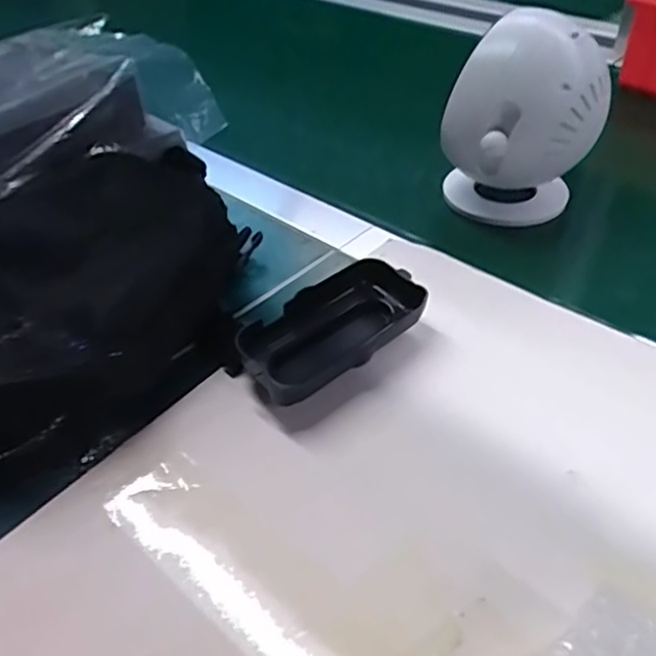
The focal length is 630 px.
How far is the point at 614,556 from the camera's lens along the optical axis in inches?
10.52

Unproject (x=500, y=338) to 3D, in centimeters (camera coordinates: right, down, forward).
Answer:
(9.8, 0.6, 35.8)

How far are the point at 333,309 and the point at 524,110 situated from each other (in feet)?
0.565

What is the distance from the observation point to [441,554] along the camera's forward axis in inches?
10.78

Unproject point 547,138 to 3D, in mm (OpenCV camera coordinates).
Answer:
(138, -119, 395)

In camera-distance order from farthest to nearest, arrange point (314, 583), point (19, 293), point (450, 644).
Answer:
point (19, 293)
point (314, 583)
point (450, 644)

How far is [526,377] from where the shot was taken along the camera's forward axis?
13.40 inches

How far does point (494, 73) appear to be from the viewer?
0.388 m

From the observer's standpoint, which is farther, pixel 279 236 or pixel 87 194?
pixel 279 236

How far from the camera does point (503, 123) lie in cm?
39.7

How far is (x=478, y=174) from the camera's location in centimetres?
42.0

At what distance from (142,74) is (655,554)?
0.429 metres

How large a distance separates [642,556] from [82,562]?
0.794 ft

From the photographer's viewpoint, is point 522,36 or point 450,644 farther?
point 522,36

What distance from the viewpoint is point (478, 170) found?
418 millimetres

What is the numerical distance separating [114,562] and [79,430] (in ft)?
0.228

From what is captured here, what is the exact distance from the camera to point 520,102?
15.27 inches

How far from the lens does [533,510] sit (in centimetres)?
28.7

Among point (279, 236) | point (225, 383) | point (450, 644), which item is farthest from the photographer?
point (279, 236)

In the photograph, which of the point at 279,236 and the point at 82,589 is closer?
the point at 82,589

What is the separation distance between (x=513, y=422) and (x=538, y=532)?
0.060 meters

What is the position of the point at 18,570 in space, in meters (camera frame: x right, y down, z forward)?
(-0.134, 0.105, 0.272)

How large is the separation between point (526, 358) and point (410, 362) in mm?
64
